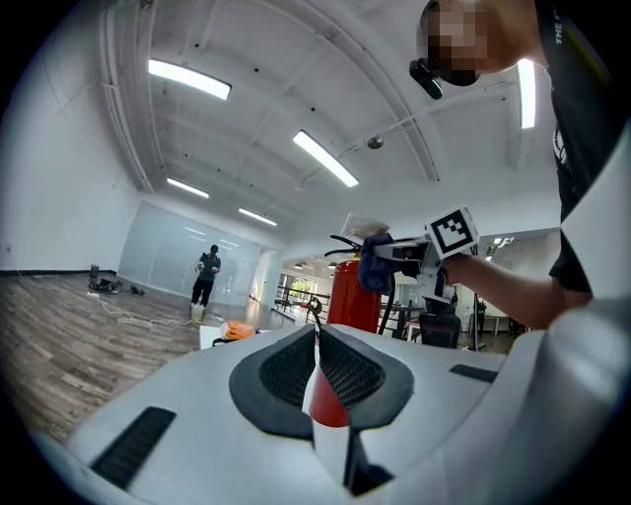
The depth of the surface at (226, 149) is 2.890 m.
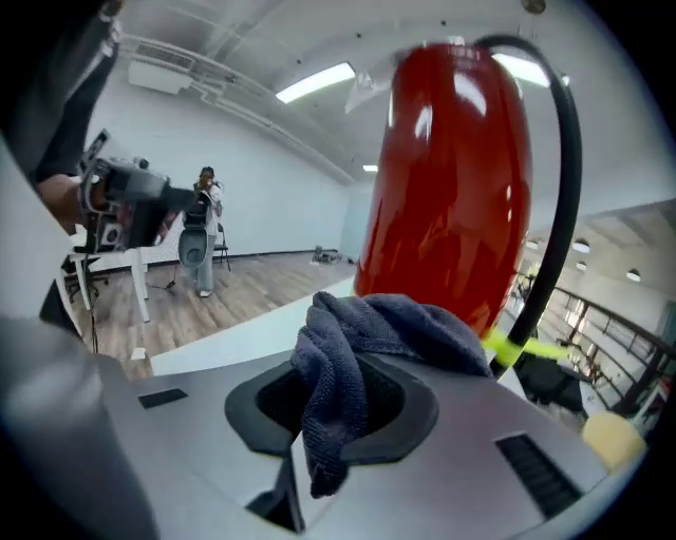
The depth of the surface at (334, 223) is 5.719 m.
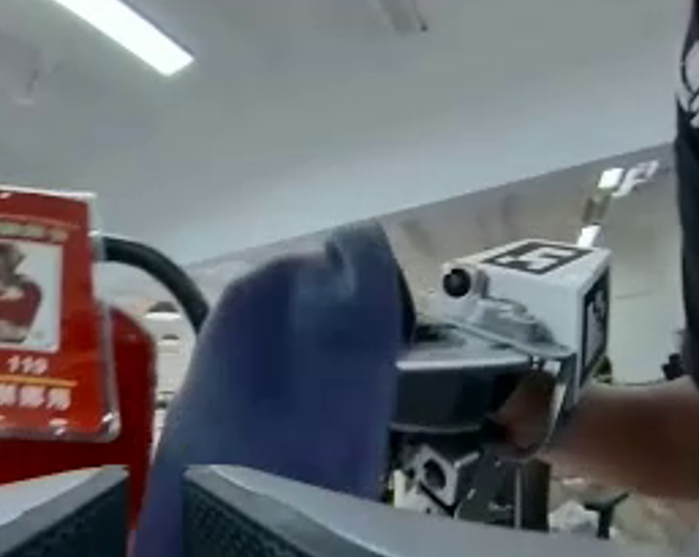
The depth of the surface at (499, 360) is 0.194 m.
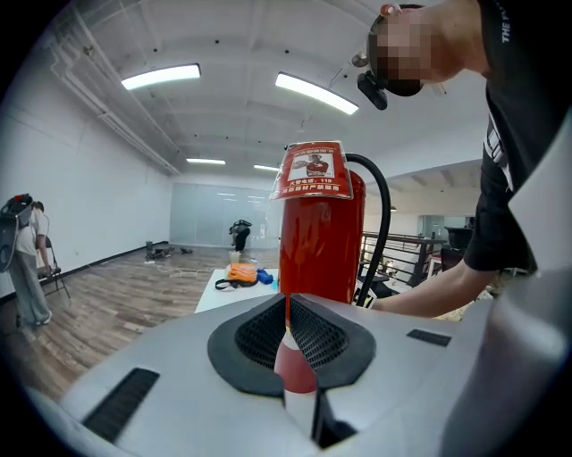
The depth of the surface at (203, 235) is 4.730 m.
